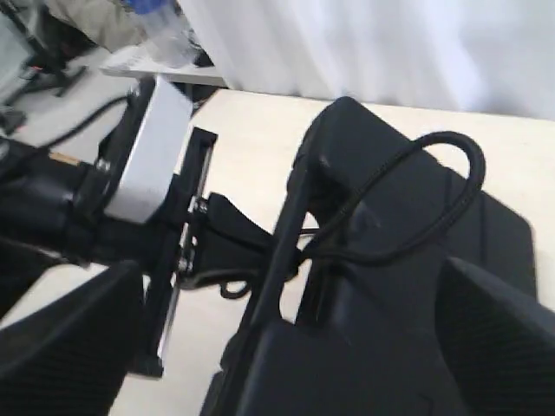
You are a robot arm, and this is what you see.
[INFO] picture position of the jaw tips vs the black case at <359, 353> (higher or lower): higher
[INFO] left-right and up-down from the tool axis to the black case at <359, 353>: right: 5 centimetres / down: 10 centimetres
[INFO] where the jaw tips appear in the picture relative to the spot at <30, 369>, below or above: above
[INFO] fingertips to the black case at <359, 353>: 15 centimetres
